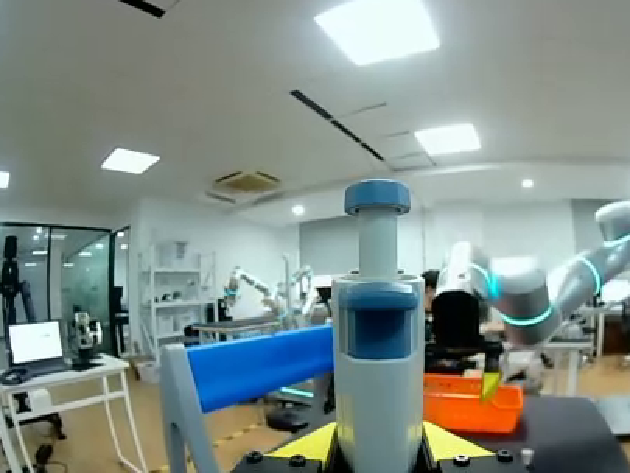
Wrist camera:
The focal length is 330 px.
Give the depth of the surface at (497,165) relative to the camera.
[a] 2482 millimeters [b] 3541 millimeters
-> [b] 3541 millimeters
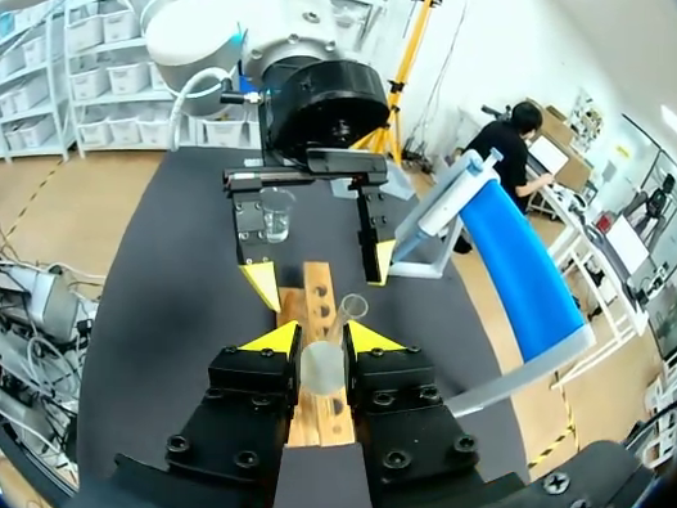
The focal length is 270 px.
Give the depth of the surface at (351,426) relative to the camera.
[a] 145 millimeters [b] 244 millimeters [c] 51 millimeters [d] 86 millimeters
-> [b] 244 millimeters
